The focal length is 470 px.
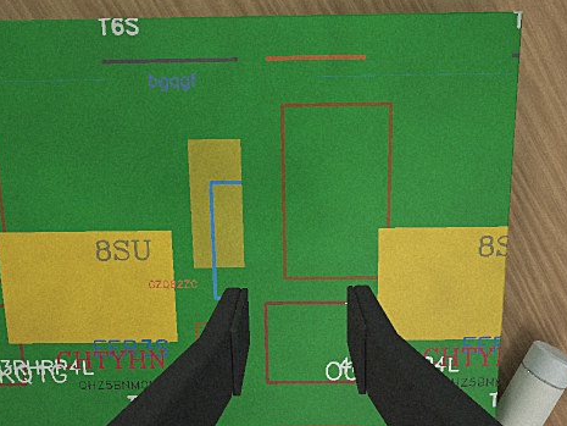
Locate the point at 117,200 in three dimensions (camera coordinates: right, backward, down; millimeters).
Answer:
(-64, -181, -5)

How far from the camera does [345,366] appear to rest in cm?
19.4

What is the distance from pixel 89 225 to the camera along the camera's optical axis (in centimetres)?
18.3

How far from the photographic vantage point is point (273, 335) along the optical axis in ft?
0.629

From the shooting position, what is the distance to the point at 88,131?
0.176 meters

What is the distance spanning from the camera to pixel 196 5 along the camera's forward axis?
188 mm

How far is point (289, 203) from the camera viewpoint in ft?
0.591

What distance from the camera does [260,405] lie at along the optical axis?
19.8cm

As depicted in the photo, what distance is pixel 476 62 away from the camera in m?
0.168

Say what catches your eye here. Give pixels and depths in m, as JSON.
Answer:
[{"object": "box", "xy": [185, 195], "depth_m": 0.180}, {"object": "marker", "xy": [534, 391], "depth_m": 0.202}]

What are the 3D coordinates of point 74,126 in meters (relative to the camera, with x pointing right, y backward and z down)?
(-0.078, -0.175, -0.033)
